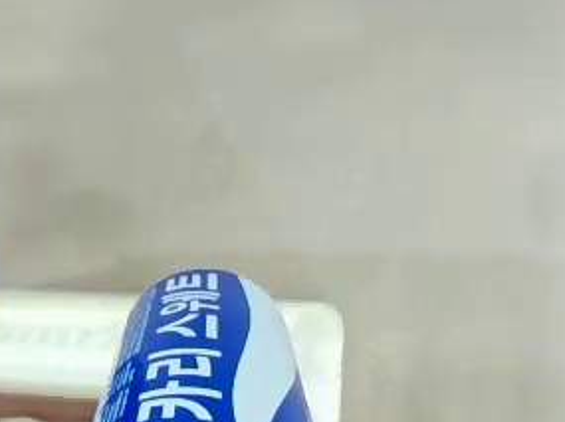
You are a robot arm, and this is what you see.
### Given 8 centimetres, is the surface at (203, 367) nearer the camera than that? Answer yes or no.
no

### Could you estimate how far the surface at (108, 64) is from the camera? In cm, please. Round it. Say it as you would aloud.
forty-four centimetres

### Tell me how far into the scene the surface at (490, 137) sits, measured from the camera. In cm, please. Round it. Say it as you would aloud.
forty-two centimetres

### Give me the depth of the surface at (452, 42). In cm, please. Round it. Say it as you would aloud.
forty-two centimetres

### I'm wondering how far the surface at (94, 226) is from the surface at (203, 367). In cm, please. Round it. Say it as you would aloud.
thirty-three centimetres

